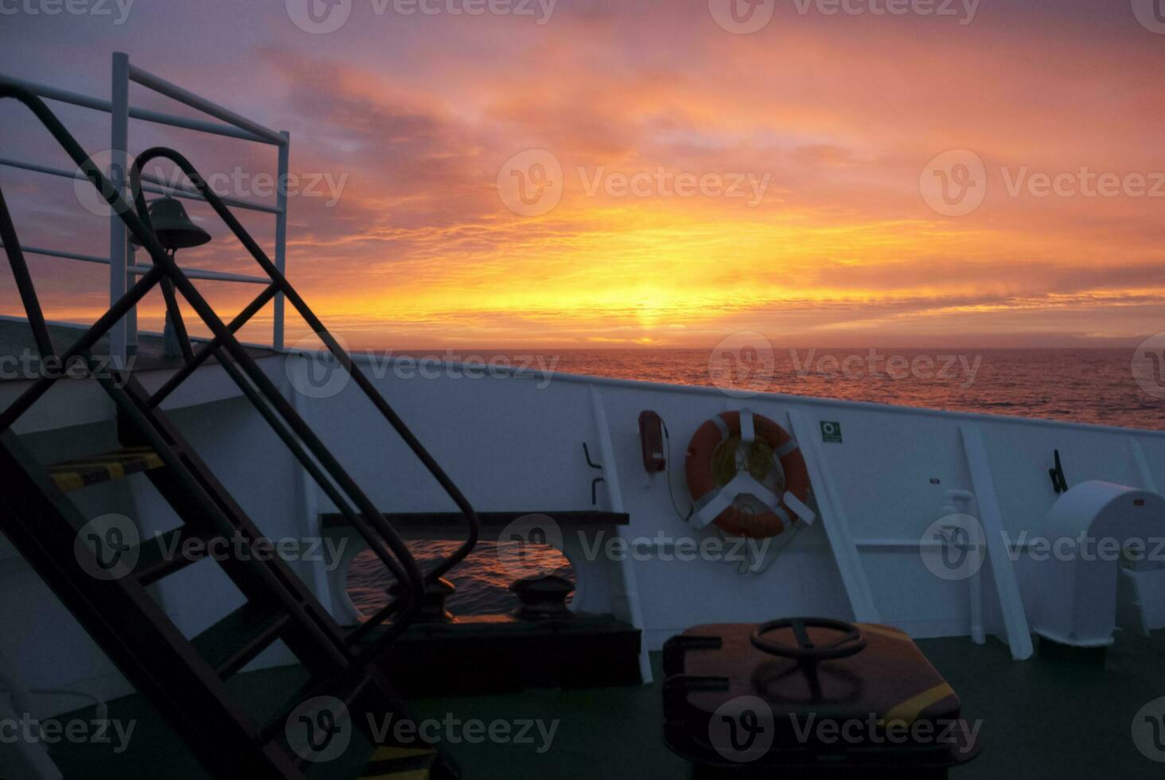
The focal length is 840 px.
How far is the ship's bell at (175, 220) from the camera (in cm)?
268.4
